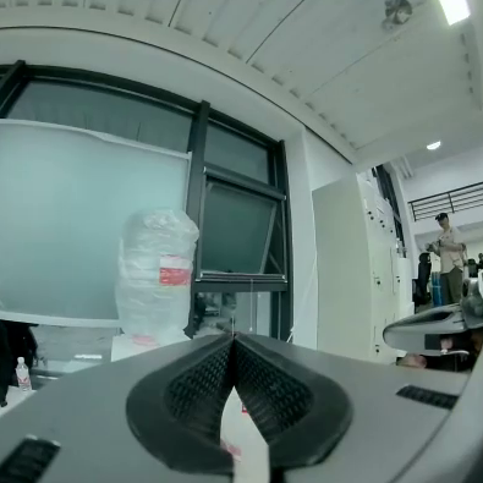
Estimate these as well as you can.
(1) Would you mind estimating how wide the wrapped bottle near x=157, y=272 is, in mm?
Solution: About 244 mm across.
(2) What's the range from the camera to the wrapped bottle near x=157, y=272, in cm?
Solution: Somewhere near 54.5 cm.
